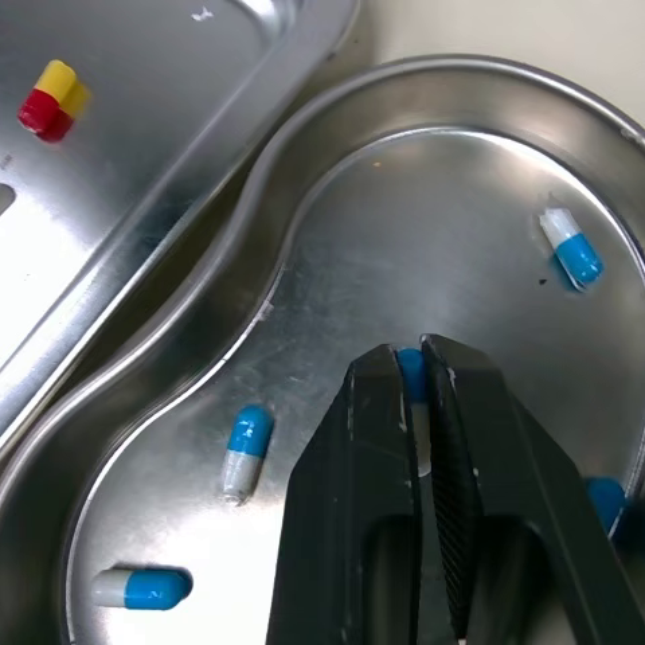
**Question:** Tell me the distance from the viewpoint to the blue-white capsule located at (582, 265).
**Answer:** I'd estimate 12.2 centimeters.

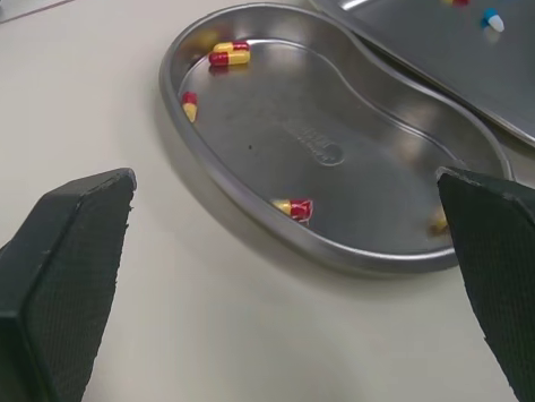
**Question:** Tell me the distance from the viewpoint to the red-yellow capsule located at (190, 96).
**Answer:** I'd estimate 22.4 centimeters.

